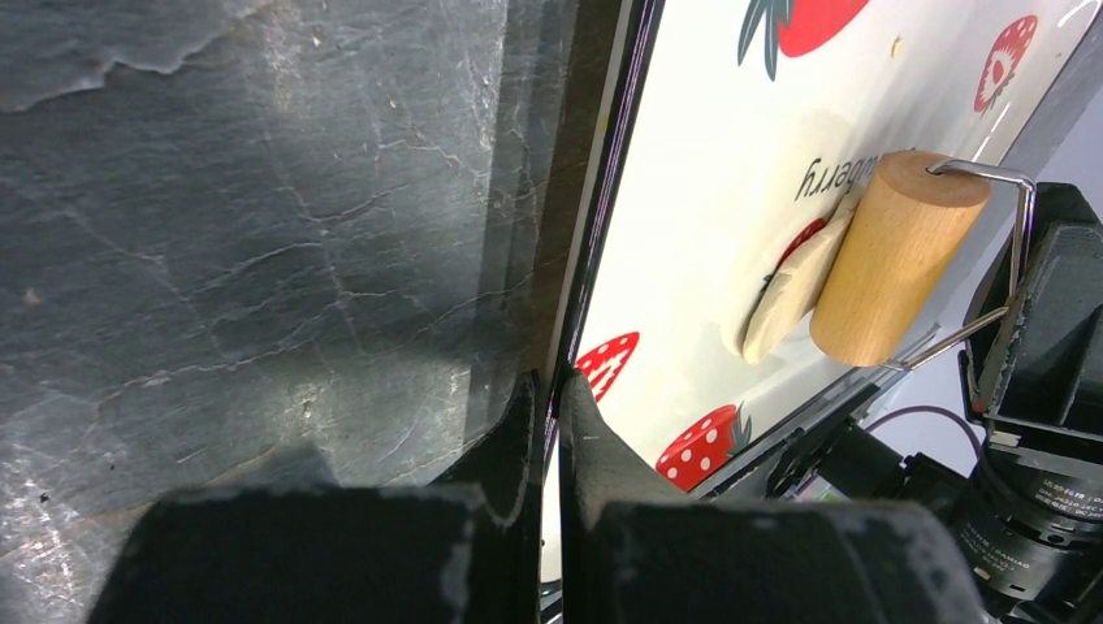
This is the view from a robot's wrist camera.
Q1. For a two-finger grasp, how wide is the wooden handle? Use millimeters.
A1. 41

Q2. Actual length of the wooden handle, please. Use millimeters.
A2. 92

Q3. Tell me the distance from the viewpoint to the wooden handle. Use millimeters.
A3. 217

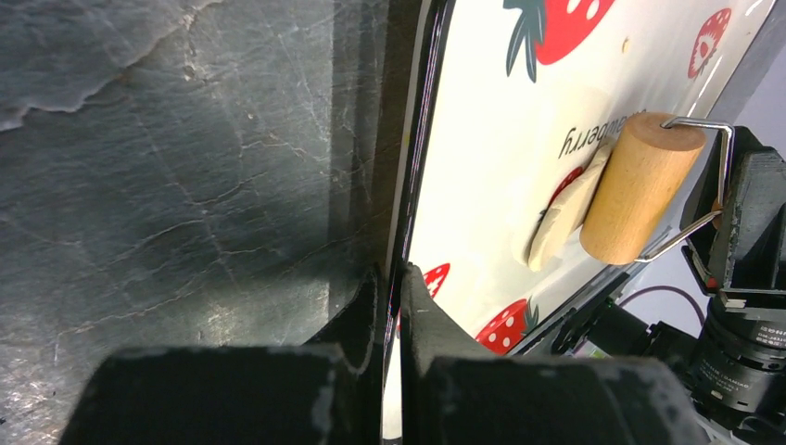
Q4. For a two-finger grasp, how wide is the wooden rolling pin? Use millimeters.
A4. 40

Q5. Actual length of the wooden rolling pin, please. Use millimeters.
A5. 89

Q6. Tell me the distance from the viewpoint to the wooden rolling pin. Use millimeters.
A6. 215

